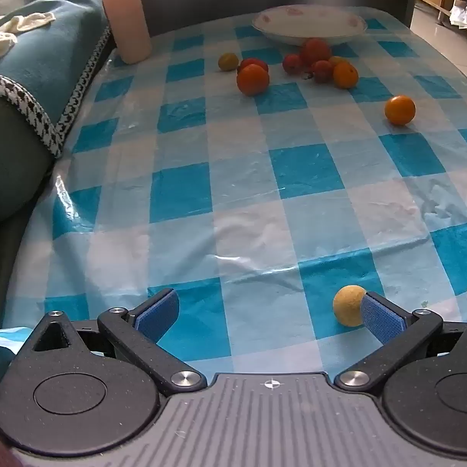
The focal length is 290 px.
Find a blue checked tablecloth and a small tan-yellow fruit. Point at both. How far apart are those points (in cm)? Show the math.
Blue checked tablecloth: pixel (273, 184), depth ≈ 24.2 cm
Small tan-yellow fruit: pixel (348, 305), depth ≈ 17.0 cm
Offset in the image plane ≈ 9.8 cm
Depth offset = 24.2 - 17.0 = 7.2 cm
Straight-line distance = √(offset in the image plane² + depth offset²) = √(9.8² + 7.2²) = 12.2 cm
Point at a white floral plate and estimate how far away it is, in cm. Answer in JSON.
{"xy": [311, 27], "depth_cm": 39.7}
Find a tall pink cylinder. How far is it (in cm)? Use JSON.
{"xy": [125, 15], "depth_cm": 30.3}
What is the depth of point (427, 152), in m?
0.254
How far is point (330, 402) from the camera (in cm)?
5.3
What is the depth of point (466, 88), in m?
0.313
